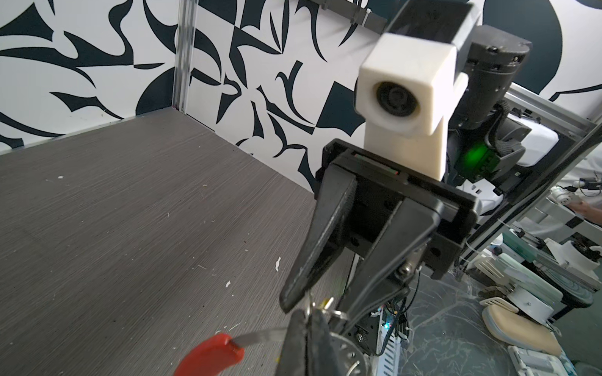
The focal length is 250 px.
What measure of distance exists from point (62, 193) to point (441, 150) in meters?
0.633

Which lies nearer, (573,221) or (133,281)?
(133,281)

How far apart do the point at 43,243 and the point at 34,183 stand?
5.56 inches

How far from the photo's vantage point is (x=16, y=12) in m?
0.451

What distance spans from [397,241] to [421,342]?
51.9cm

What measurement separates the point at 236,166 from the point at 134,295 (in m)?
0.407

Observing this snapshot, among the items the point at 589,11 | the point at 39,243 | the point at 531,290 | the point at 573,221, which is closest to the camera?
the point at 39,243

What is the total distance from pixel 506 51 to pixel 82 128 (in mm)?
836

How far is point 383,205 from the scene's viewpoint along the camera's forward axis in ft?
0.507

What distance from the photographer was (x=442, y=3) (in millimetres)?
97

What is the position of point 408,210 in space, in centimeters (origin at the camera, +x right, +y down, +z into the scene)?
(5.7, 1.1, 13.5)

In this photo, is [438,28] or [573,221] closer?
[438,28]

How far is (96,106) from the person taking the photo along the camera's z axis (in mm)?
648

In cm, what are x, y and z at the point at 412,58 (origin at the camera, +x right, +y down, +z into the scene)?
(4.1, -4.5, 9.1)

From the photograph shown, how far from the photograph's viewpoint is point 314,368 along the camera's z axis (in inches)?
2.65

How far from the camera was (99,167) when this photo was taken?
0.561m

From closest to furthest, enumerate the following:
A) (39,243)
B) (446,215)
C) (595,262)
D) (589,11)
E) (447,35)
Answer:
(447,35) → (446,215) → (39,243) → (589,11) → (595,262)

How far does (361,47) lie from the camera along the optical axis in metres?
0.624

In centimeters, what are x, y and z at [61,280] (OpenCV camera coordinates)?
(-35.3, 12.7, 38.5)

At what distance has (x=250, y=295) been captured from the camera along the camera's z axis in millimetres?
472

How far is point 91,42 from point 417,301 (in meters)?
0.935

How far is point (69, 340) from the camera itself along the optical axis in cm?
34.1

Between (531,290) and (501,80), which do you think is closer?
(501,80)
